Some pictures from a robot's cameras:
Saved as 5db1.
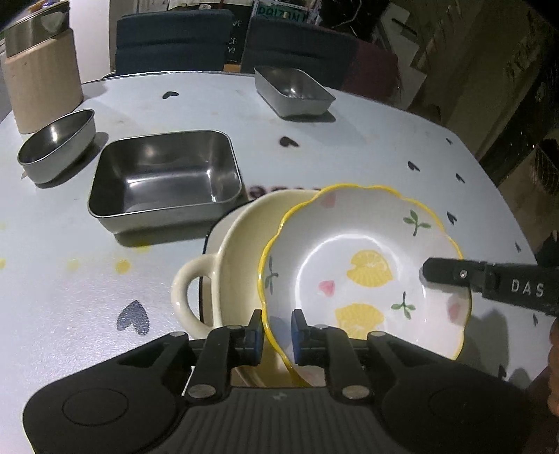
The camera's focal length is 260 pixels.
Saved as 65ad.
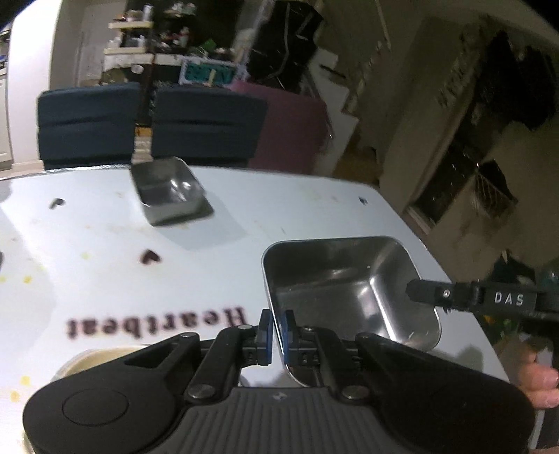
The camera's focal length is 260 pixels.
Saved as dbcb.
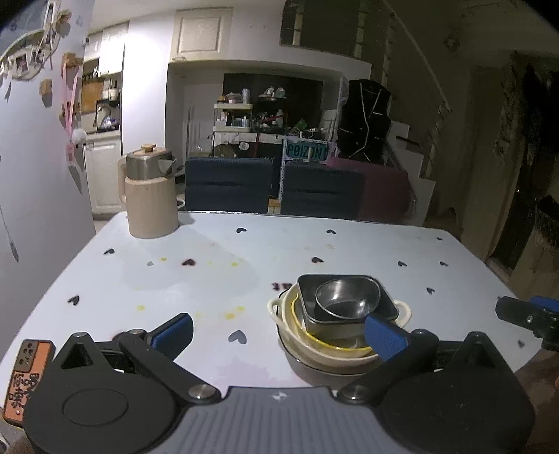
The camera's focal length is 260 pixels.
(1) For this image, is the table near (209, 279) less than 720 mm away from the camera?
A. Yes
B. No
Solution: A
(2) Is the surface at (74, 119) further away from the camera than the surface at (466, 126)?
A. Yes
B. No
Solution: B
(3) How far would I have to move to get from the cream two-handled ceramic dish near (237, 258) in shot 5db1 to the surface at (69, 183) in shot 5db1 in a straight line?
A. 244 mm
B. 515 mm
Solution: A
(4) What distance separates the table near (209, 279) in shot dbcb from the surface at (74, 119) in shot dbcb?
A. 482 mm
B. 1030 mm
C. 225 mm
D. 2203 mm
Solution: B
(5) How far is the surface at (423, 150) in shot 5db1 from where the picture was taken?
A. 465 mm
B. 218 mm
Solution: A
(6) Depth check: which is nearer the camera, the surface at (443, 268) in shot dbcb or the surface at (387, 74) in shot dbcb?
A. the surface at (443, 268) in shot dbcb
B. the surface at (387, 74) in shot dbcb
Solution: A
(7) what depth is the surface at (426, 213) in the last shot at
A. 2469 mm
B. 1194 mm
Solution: A
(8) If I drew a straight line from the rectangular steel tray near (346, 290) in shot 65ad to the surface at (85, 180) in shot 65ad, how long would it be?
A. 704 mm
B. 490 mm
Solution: B
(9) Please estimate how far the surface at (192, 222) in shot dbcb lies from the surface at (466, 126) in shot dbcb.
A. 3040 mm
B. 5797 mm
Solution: A
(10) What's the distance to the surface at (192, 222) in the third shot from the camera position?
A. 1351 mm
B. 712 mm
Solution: B
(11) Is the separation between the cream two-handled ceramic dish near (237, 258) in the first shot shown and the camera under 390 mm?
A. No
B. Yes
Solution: B
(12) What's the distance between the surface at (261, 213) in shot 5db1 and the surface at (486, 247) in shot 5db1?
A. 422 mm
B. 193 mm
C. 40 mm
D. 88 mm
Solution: A
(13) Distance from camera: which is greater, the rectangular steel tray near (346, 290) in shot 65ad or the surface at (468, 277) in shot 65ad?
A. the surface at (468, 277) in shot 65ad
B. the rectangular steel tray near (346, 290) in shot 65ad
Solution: A
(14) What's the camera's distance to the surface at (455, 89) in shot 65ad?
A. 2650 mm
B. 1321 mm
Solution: B
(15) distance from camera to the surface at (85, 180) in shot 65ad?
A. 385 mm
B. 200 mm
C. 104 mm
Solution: A
